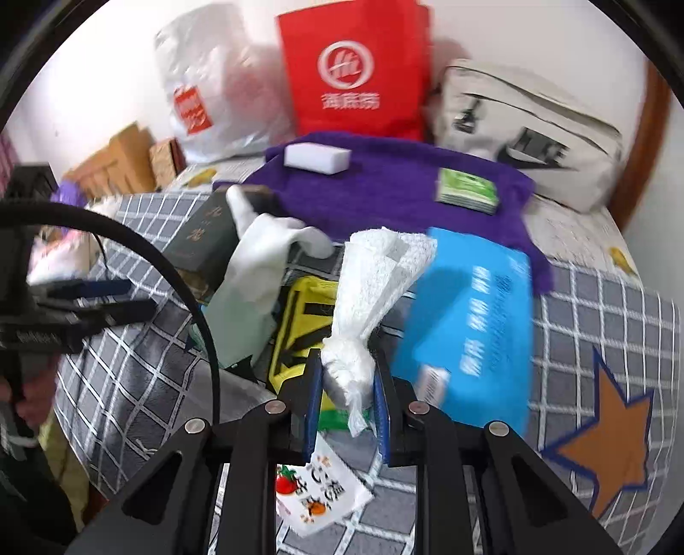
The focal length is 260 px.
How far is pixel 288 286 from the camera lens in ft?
0.75

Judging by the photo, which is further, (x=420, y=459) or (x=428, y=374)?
(x=428, y=374)

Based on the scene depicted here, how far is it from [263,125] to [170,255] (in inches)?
12.81

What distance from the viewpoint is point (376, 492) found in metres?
0.14

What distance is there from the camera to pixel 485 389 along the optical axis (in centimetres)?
11.8

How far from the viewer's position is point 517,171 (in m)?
0.29

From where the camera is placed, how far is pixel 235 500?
4.0cm

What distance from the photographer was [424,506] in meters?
0.04

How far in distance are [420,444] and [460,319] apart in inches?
3.80

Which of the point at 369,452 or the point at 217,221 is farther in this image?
the point at 217,221

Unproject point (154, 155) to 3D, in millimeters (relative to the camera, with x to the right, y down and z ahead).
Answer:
(-682, -480, 651)

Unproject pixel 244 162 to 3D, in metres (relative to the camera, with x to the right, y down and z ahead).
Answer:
(-0.194, -0.241, 0.427)

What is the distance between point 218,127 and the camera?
35.5 cm

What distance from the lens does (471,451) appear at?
6.0cm

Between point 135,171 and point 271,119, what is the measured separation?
2.235 ft

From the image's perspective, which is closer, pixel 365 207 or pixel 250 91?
pixel 365 207

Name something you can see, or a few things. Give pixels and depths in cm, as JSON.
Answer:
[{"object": "white paper towel", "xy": [375, 277], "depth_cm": 11.6}, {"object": "blue tissue box", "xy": [470, 333], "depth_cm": 13.8}, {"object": "snack packet", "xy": [321, 491], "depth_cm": 13.8}, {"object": "dark green box", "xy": [204, 234], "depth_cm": 21.0}, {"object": "white sponge", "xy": [316, 158], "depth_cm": 32.6}, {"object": "Nike bag", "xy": [526, 132], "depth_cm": 25.7}]

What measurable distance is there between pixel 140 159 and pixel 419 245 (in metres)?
1.03
